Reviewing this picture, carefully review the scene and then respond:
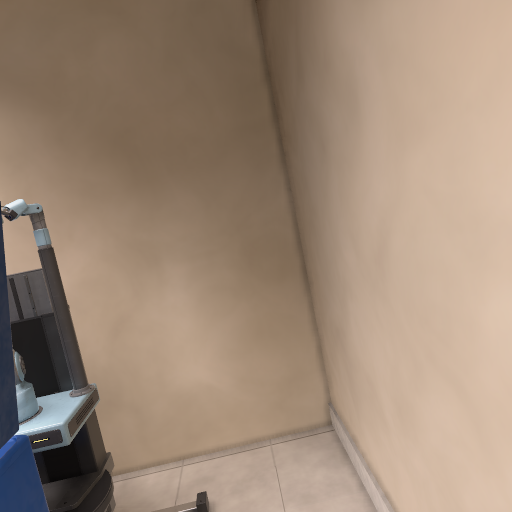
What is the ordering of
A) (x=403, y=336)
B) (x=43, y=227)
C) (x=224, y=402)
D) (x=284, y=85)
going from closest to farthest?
(x=403, y=336) < (x=43, y=227) < (x=284, y=85) < (x=224, y=402)

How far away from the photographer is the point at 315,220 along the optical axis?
153.4 centimetres

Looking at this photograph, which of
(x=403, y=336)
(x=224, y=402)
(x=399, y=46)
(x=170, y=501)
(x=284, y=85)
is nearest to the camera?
(x=399, y=46)

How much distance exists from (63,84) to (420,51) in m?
1.71

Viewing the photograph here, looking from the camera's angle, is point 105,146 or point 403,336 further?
point 105,146

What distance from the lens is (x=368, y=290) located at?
42.29 inches

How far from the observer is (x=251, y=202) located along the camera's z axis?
1.91 metres

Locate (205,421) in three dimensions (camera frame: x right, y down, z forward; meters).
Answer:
(-0.255, 0.837, 1.986)

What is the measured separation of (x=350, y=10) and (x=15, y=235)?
172.0cm

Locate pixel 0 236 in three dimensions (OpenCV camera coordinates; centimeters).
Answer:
(-69.4, -5.3, 106.8)

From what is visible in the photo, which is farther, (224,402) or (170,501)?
(224,402)

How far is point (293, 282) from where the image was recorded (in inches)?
77.08

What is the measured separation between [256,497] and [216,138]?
5.208 ft

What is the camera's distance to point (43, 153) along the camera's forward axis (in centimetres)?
181.5

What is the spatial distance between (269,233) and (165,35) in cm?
103.3

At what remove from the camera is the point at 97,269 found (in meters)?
1.88

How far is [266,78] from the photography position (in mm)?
1861

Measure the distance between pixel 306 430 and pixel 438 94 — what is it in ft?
6.06

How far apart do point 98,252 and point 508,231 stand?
1.75 m

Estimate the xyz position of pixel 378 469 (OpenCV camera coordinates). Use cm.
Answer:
(42.6, 74.2, 136.6)

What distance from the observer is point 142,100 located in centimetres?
182.8

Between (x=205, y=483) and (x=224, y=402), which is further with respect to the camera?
(x=224, y=402)

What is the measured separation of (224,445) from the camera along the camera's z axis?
2.00 metres
